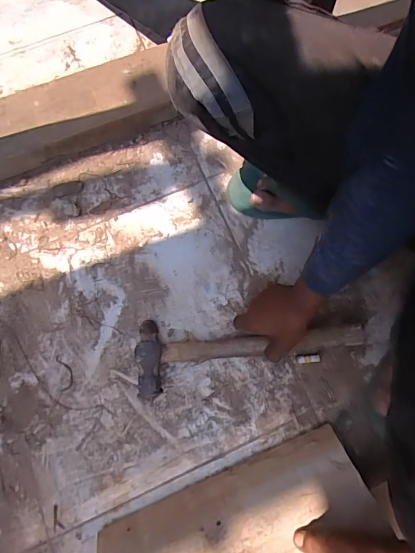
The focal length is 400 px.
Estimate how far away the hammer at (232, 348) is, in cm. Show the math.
Opposite edges: (136, 343), (365, 342)
True span parallel to the image plane ≈ 33.8 cm
Span in pixels = √((365 - 136)² + (343 - 342)²) = 229 px
Depth = focal length · true span / span in pixels = 400 · 33.8 / 229 = 59.0 cm
